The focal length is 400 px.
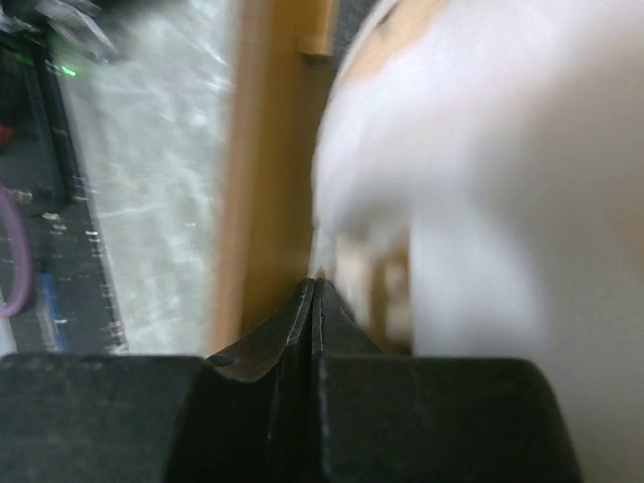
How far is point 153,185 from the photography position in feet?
0.803

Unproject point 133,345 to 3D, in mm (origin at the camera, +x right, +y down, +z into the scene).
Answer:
(-136, 73, 271)

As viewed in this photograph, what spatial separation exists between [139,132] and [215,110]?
59 millimetres

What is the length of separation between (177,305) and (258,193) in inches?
6.76

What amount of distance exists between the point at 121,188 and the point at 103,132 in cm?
3.9

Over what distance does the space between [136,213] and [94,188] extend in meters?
0.041

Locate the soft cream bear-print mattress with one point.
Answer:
(473, 201)

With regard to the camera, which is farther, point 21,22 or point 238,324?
point 21,22

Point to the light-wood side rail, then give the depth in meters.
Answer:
(267, 141), 0.105 meters

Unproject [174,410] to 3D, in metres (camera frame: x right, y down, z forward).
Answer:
(-0.012, 0.013, 0.031)

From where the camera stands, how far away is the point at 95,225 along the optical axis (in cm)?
26.8

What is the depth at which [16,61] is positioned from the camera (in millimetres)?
255

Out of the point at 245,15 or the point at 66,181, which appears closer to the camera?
the point at 245,15

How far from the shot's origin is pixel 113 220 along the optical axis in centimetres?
26.2

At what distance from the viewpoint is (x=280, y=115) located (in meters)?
0.107

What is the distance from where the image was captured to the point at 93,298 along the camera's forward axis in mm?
278

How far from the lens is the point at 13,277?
30.2 centimetres

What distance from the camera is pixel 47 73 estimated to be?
26.3 cm
